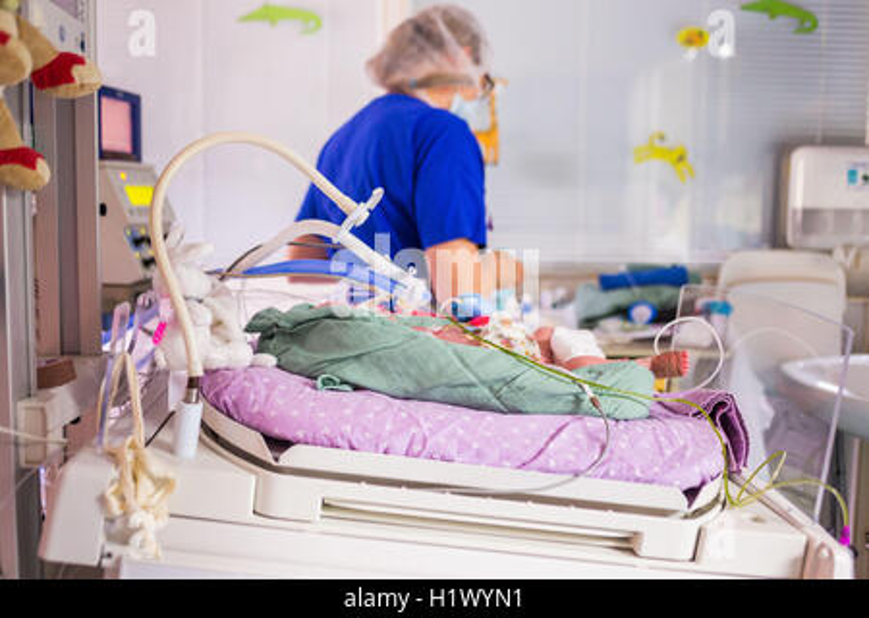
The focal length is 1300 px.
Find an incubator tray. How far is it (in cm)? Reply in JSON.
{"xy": [466, 497], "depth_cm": 149.6}
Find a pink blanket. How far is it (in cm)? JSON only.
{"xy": [485, 433], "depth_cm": 152.9}
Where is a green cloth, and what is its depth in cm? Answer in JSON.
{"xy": [433, 364], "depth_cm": 160.5}
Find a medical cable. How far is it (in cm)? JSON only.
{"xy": [709, 420], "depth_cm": 162.3}
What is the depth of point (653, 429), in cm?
157.0
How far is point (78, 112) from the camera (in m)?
1.822
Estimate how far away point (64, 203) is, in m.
1.840
